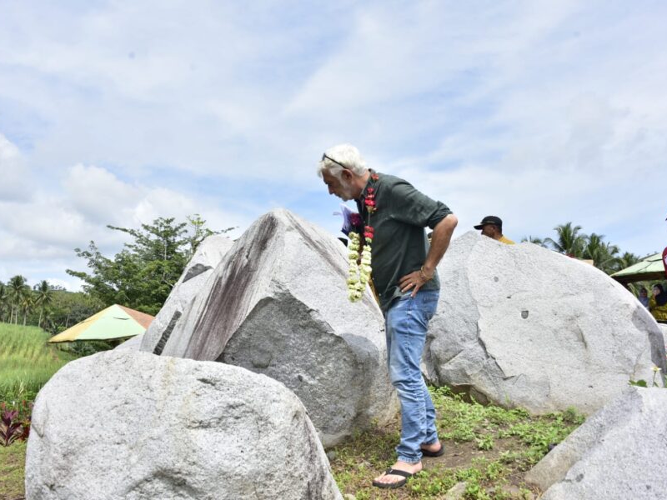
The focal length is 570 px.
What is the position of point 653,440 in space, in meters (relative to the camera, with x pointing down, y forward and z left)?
(1.16, 3.46, -1.94)

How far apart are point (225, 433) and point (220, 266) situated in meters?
3.30

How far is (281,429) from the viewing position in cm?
294

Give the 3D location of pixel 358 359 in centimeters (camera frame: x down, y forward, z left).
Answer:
(90, 464, -20)

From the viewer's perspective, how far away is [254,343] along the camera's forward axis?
14.7ft

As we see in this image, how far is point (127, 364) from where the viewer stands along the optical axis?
308cm

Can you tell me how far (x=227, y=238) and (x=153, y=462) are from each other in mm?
7710

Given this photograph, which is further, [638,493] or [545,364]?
[545,364]

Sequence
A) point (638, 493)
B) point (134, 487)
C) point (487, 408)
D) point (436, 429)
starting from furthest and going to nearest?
point (487, 408) > point (436, 429) > point (638, 493) > point (134, 487)

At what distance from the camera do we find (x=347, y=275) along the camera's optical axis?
517cm

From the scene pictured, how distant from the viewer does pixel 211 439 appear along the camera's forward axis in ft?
9.14

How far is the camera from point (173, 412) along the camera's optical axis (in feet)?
9.27

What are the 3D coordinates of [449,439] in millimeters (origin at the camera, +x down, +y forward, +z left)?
(1628, 4864, -997)

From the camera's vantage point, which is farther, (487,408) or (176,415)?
(487,408)

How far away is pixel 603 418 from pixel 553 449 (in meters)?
0.44

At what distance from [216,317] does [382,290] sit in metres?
1.67

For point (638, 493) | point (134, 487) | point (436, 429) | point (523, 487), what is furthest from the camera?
point (436, 429)

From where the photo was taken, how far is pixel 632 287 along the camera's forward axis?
113ft

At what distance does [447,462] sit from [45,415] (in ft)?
9.49

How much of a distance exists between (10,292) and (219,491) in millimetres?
72865

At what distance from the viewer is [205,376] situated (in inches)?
115

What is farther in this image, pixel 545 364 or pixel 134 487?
pixel 545 364

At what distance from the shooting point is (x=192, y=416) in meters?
2.81
